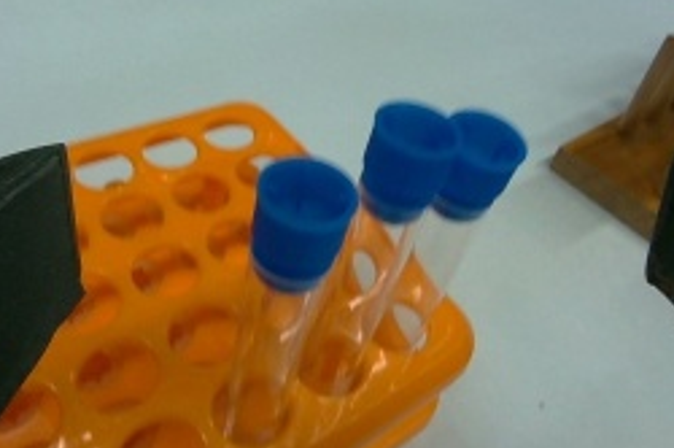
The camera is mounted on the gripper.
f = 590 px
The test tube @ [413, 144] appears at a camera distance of four inches.
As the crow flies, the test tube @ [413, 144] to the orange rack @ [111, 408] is four inches.
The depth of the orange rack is five inches.
